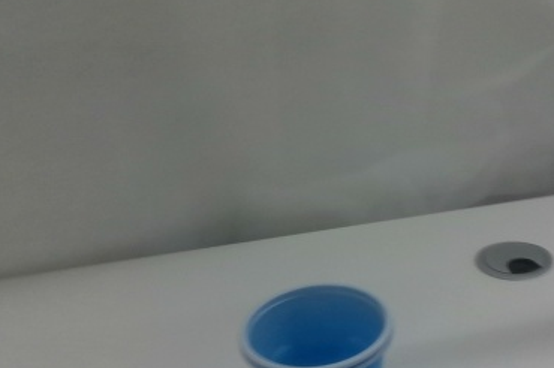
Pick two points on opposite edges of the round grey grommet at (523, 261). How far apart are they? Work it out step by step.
Real span: about 5.5 cm
Opposite edges: (476, 261), (551, 261)
Span in pixels = 551 - 476 = 75 px
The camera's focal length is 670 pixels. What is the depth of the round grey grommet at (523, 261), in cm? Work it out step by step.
Depth = focal length * real span / span in pixels = 670 * 5.5 / 75 = 49.1 cm
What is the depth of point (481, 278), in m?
0.50
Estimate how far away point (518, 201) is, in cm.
62.0
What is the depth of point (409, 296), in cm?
48.0
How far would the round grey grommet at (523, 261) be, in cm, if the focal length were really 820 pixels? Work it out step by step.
Depth = focal length * real span / span in pixels = 820 * 5.5 / 75 = 60.1 cm
